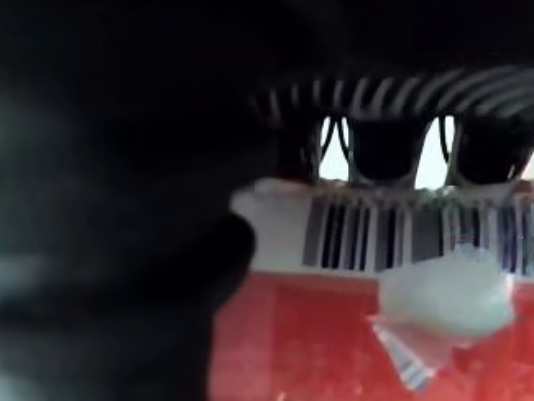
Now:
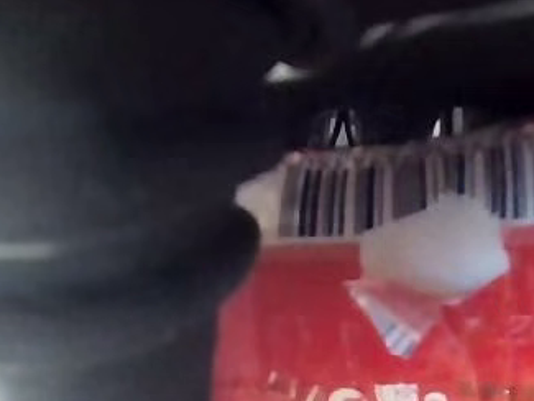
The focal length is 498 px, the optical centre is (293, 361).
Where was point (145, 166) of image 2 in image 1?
on the gripper
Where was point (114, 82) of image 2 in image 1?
on the gripper
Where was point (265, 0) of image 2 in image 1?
on the gripper
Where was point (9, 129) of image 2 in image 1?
on the gripper
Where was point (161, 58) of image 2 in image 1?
on the gripper
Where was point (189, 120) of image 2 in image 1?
on the gripper
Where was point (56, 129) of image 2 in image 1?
on the gripper
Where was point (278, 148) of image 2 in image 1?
on the gripper
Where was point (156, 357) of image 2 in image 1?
on the gripper
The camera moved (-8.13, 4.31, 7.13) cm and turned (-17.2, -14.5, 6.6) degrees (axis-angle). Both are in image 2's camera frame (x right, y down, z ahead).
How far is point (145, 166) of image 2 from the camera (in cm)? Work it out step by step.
Match in image 1: it moves with the camera, so can't triangulate
Depth ≈ 4.9 cm
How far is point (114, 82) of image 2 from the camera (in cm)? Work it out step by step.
Match in image 1: it moves with the camera, so can't triangulate
Depth ≈ 4.5 cm
